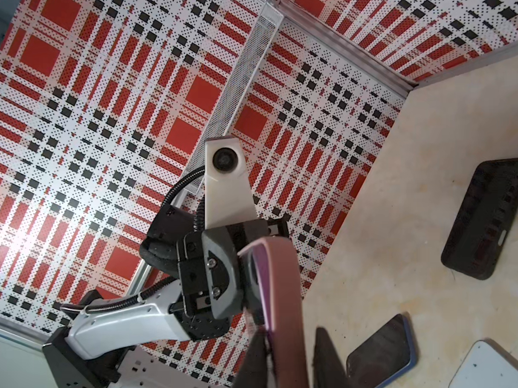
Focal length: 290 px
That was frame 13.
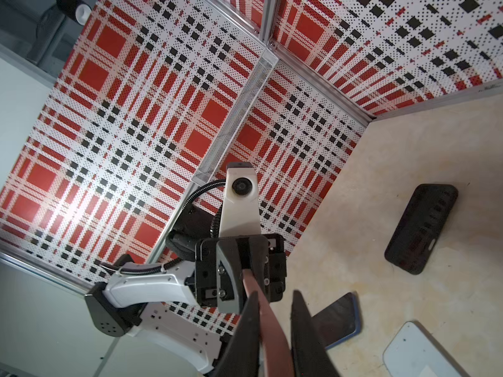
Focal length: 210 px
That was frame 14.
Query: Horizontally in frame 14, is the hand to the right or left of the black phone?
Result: Left
